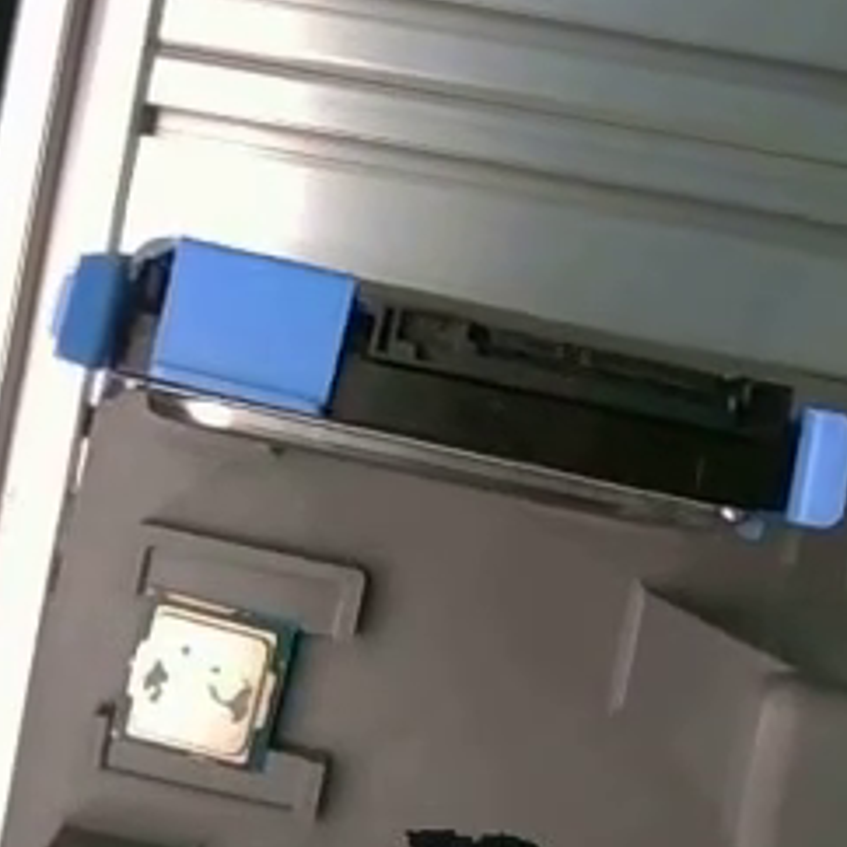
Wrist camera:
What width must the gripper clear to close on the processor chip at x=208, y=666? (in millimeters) 36 millimeters
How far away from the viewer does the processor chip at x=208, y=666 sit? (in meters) 0.333 meters from the camera.
